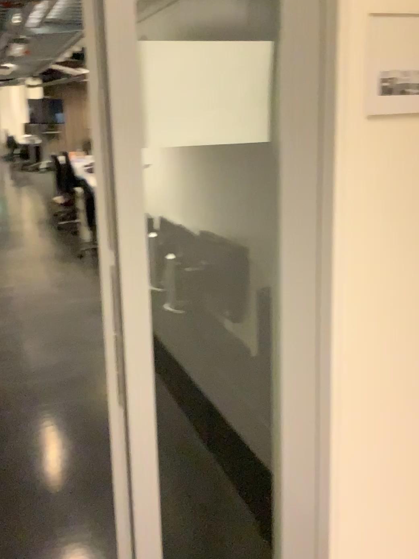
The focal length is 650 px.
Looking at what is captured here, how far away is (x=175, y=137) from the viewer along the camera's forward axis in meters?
1.36

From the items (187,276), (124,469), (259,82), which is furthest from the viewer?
(187,276)

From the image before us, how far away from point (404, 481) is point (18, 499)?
1.60 m

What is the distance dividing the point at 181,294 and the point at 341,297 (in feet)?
5.05

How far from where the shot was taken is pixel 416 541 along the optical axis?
177cm

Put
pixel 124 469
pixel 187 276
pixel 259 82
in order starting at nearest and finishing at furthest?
1. pixel 259 82
2. pixel 124 469
3. pixel 187 276

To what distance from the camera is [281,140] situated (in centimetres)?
142

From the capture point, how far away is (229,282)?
279cm

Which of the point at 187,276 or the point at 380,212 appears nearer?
the point at 380,212

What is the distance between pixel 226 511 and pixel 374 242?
1425 millimetres

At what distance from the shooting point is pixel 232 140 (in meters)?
1.39

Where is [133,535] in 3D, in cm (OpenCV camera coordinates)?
(-18, 59, 151)

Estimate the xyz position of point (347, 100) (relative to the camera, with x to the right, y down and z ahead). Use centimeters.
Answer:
(30, -39, 140)

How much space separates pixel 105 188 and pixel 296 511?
0.93 m

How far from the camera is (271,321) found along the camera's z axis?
5.03ft

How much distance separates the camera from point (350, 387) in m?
1.59

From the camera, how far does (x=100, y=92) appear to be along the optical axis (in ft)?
4.23

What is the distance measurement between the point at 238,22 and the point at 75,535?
2.21m

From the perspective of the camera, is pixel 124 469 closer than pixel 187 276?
Yes

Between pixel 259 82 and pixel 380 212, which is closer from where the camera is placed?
pixel 259 82

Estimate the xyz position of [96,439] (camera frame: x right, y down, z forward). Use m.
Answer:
(-0.53, 0.75, 3.08)

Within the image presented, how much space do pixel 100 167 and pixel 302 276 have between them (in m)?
0.54

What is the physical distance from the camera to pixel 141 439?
1.43 metres
